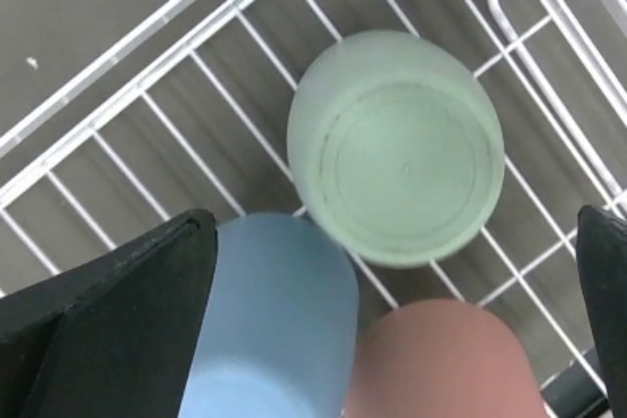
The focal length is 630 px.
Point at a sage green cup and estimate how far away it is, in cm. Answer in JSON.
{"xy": [393, 139], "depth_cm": 16.0}
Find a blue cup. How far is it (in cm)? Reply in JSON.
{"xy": [273, 359], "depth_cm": 17.4}
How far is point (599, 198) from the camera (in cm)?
32.1
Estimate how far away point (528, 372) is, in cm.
25.4
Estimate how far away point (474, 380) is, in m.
0.222
